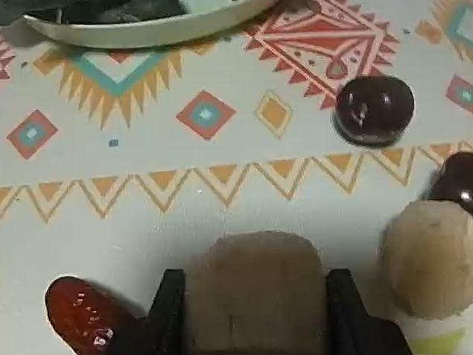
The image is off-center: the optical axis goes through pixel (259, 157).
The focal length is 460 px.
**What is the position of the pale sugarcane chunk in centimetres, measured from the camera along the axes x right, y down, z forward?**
(0.0, 2.9, 9.8)

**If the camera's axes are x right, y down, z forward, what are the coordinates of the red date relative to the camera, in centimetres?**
(-4.6, 4.0, 10.9)

